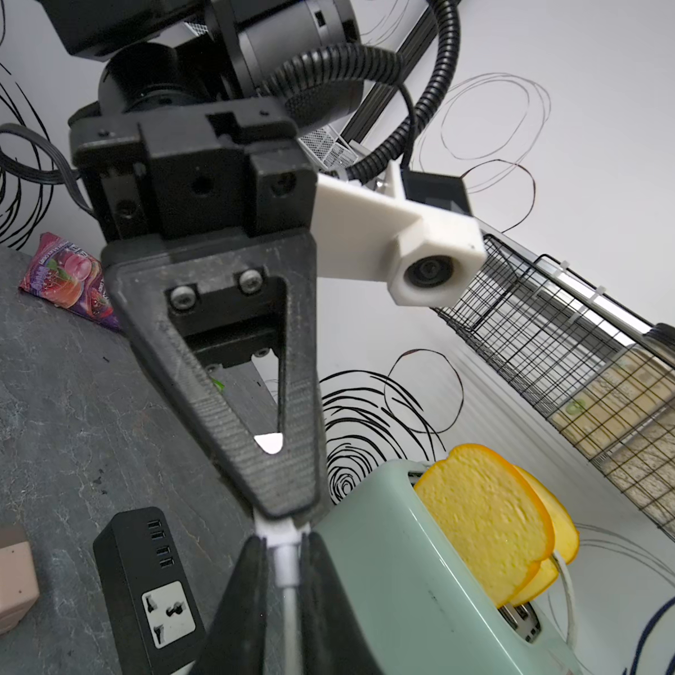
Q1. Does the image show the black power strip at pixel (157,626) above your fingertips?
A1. no

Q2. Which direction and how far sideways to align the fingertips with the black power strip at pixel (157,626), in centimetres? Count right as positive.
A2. -9

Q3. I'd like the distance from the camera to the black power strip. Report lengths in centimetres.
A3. 26

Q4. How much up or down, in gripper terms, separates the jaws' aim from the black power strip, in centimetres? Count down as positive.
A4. 20

